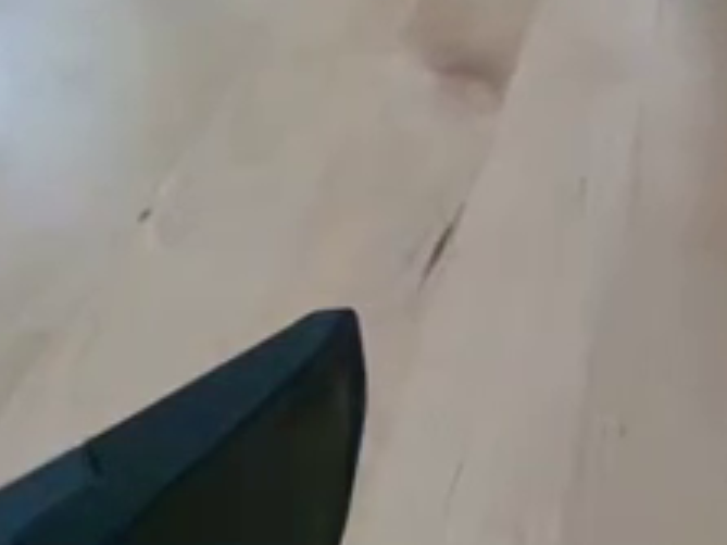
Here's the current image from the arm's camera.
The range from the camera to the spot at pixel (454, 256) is 315 mm.
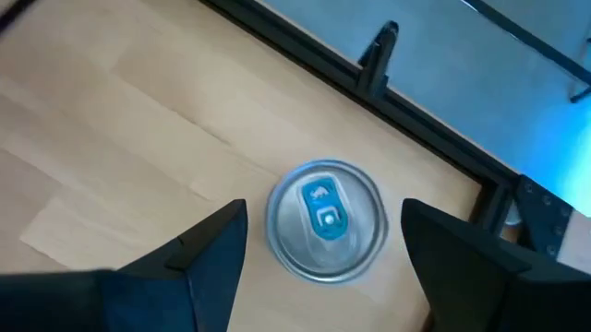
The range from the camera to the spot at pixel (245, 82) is 268 mm.
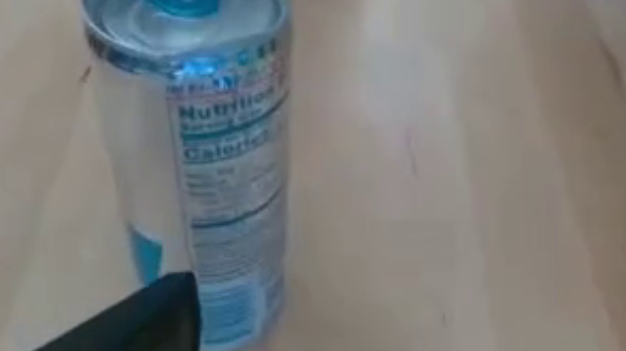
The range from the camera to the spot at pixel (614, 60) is 390 mm.
